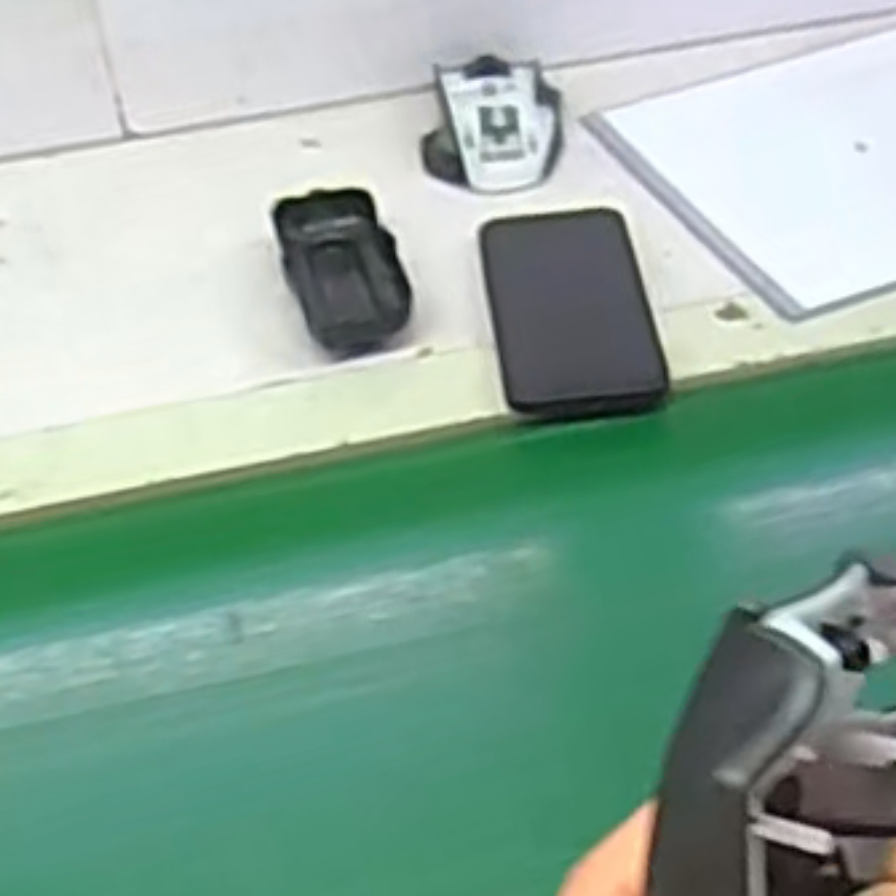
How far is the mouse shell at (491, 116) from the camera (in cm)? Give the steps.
Opposite edges: (421, 138), (562, 138)
Physical size parallel to the image plane ≈ 7.5 cm
Size in pixels = 562 - 421 = 141 px
Focal length ≈ 1510 px
Depth = focal length · physical size / size in pixels = 1510 · 7.5 / 141 = 80.3 cm
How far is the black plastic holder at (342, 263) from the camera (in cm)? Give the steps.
Opposite edges: (315, 189), (373, 353)
Physical size parallel to the image plane ≈ 8.5 cm
Size in pixels = √((373 - 315)² + (353 - 189)²) = 174 px
Depth = focal length · physical size / size in pixels = 1510 · 8.5 / 174 = 73.8 cm
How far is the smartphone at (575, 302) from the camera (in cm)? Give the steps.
Opposite edges: (554, 212), (592, 418)
Physical size parallel to the image plane ≈ 9.9 cm
Size in pixels = √((592 - 554)² + (418 - 212)²) = 209 px
Depth = focal length · physical size / size in pixels = 1510 · 9.9 / 209 = 71.5 cm
